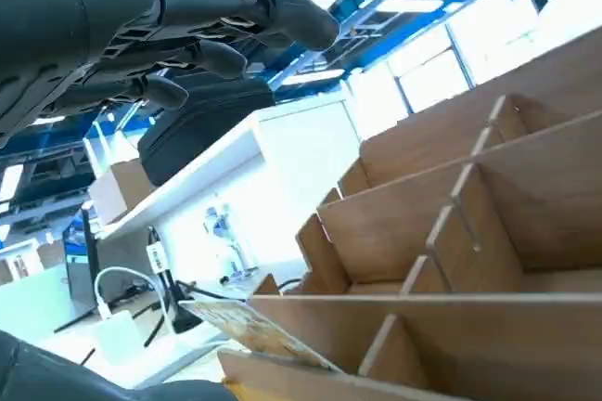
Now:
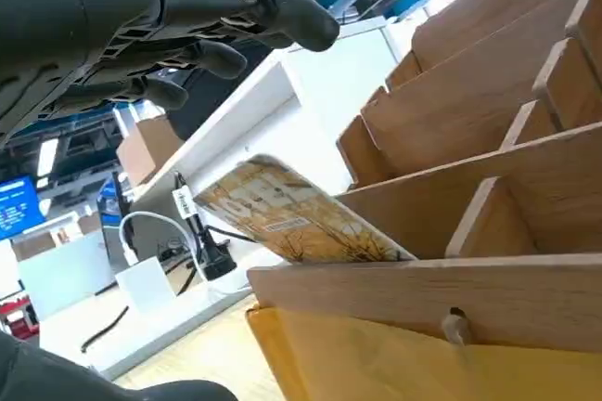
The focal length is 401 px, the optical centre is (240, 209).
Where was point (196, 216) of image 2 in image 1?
[167, 271]
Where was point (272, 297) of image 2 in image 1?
[236, 374]
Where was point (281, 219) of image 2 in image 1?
[249, 331]
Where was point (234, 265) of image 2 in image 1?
[202, 318]
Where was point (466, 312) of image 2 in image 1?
out of view
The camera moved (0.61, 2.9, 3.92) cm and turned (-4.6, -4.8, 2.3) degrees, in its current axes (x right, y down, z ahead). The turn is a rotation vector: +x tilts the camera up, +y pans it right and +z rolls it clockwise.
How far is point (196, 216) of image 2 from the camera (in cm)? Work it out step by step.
Same point in image 1: (167, 271)
Lens distortion: small
Without the rotation = (167, 271) rotated by (4.6, 4.8, -2.3) degrees = (204, 240)
Shift in y = 240 - 216 = 24 px
Pixels from centre = 240 - 209 = 31 px
Depth = (focal length × move down - pixels from centre × move ahead) / shift = (401 × 2.9 - 31 × 3.92) / 24 = (1162.9 - 121.52) / 24 = 1041.38 / 24 = 43.4 cm
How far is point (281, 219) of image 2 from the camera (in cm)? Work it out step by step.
Same point in image 1: (249, 331)
Lens distortion: small
Without the rotation = (249, 331) rotated by (4.6, 4.8, -2.3) degrees = (286, 296)
Shift in y = 296 - 219 = 77 px
Pixels from centre = 296 - 209 = 87 px
Depth = (focal length × move down - pixels from centre × move ahead) / shift = (401 × 2.9 - 87 × 3.92) / 77 = (1162.9 - 341.04) / 77 = 821.86 / 77 = 10.7 cm
